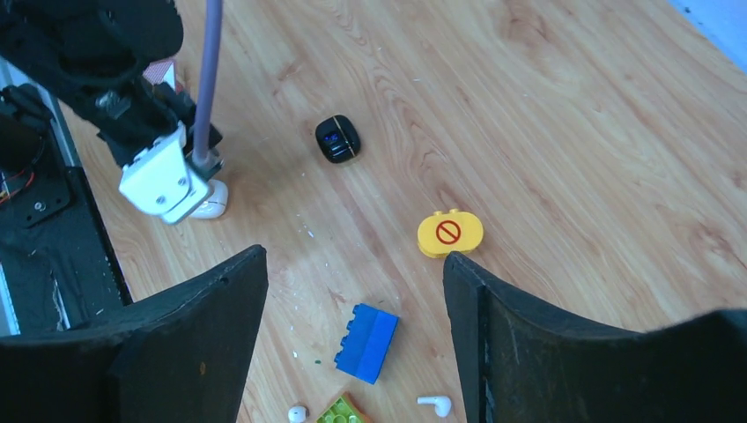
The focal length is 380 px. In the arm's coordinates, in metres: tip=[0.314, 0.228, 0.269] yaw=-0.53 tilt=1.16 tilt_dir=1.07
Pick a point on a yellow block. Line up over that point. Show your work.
Yellow block: pixel (449, 231)
Where the gripper would land: (386, 294)
Error right in the image ≈ 0.064 m
Error up in the image ≈ 0.057 m
Image right, in the arm's axes = (cos(yaw), sin(yaw)) = (cos(-0.53), sin(-0.53)) = (0.863, -0.506)
Image up, in the arm's axes = (-sin(yaw), cos(yaw)) = (0.506, 0.863)
Move = error right * image right + error up * image up = 0.064 * (0.863, -0.506) + 0.057 * (0.506, 0.863) = (0.084, 0.017) m
Target = tip + move = (0.314, 0.228) + (0.084, 0.017) = (0.398, 0.245) m
Distance to move = sqrt(0.084^2 + 0.017^2) = 0.086 m
Already lined up (within 0.02 m)? 0.086 >= 0.02, so no
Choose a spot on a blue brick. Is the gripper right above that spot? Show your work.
Blue brick: pixel (372, 326)
Where the gripper would land: (386, 294)
Error right in the image ≈ -0.012 m
Error up in the image ≈ -0.030 m
Image right, in the arm's axes = (cos(yaw), sin(yaw)) = (cos(-0.53), sin(-0.53)) = (0.863, -0.506)
Image up, in the arm's axes = (-sin(yaw), cos(yaw)) = (0.506, 0.863)
Move = error right * image right + error up * image up = -0.012 * (0.863, -0.506) + (-0.030) * (0.506, 0.863) = (-0.026, -0.020) m
Target = tip + move = (0.314, 0.228) + (-0.026, -0.020) = (0.288, 0.208) m
Distance to move = sqrt((-0.026)^2 + (-0.020)^2) = 0.033 m
Lined up (within 0.02 m)? 0.033 >= 0.02, so no
